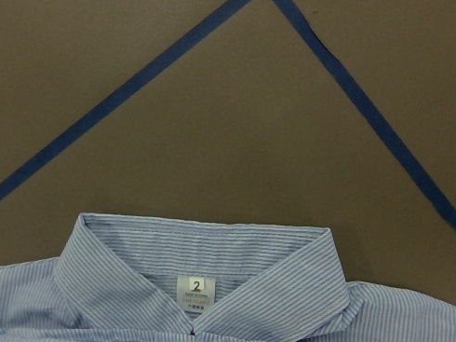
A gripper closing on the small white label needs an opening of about 2.5 cm.
